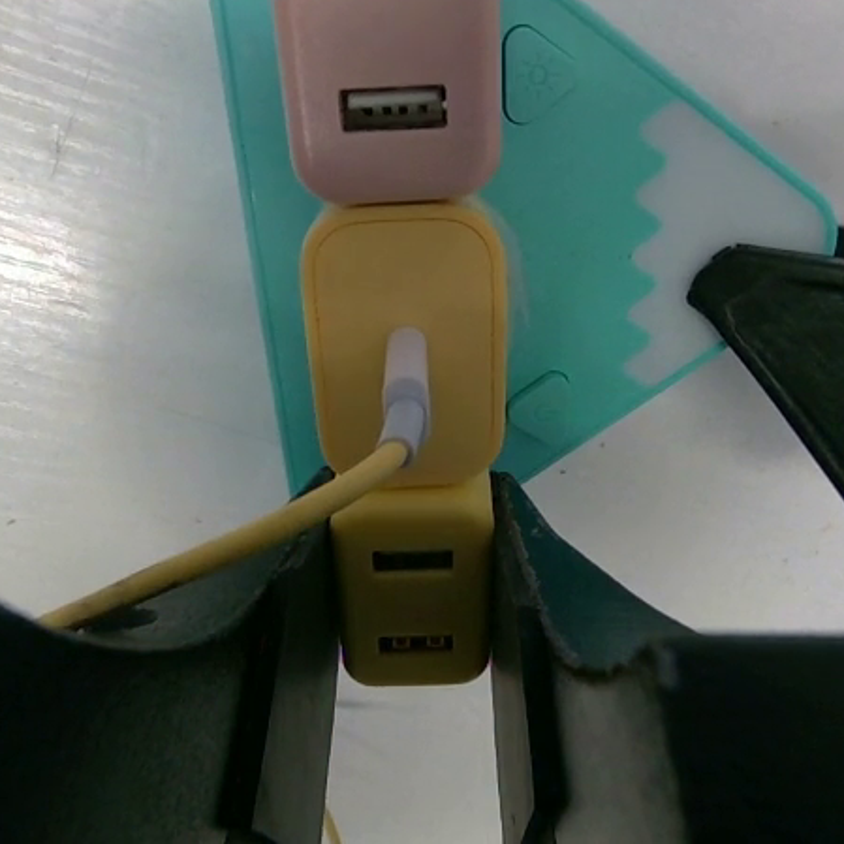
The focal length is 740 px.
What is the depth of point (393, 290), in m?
0.095
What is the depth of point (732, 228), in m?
0.145
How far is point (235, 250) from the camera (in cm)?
15.8
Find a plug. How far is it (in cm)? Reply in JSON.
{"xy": [386, 25], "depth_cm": 7.8}
